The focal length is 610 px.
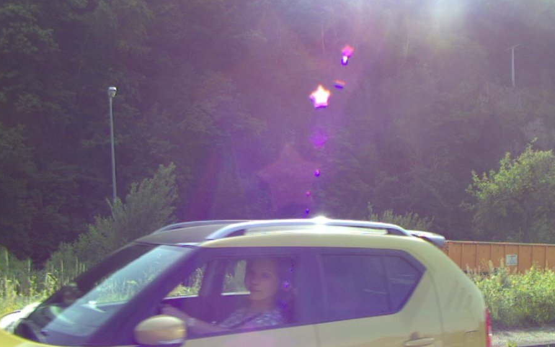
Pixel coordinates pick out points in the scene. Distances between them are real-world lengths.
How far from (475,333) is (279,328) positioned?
52.3 inches

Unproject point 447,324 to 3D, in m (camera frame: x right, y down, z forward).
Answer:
(0.99, 0.84, 3.43)

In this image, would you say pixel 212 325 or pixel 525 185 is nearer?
pixel 212 325

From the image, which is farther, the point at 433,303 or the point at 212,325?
the point at 433,303

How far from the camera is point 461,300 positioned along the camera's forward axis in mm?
4338

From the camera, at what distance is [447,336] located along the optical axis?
3.40 meters

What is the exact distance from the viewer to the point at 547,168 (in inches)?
1409

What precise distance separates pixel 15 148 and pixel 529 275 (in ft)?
236

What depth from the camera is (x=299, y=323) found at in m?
3.00

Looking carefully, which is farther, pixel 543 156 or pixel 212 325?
pixel 543 156

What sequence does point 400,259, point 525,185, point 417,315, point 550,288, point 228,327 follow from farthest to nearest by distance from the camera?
point 525,185 > point 550,288 > point 400,259 > point 417,315 > point 228,327

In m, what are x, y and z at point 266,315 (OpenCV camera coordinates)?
(-0.05, 0.66, 2.91)

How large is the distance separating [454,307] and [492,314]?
0.30 metres

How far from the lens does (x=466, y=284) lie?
4.35 meters

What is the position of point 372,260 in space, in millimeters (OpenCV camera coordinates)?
(600, 528, 3786)

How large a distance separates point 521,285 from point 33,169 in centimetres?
7484

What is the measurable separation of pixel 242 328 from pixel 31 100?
84.5 metres

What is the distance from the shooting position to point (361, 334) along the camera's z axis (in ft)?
10.4

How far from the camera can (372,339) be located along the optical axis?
316cm

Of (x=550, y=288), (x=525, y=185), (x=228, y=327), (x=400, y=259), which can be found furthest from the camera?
(x=525, y=185)

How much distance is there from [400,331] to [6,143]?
70.4 m

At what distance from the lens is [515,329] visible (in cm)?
373

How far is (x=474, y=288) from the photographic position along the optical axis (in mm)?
4163
